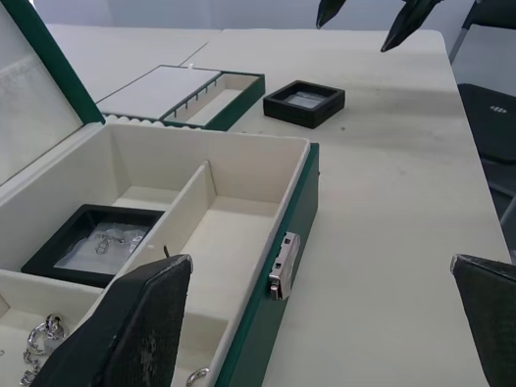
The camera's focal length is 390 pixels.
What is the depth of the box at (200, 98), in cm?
46.5
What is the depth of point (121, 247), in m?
0.262
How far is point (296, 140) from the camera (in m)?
0.257
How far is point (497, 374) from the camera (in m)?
0.080
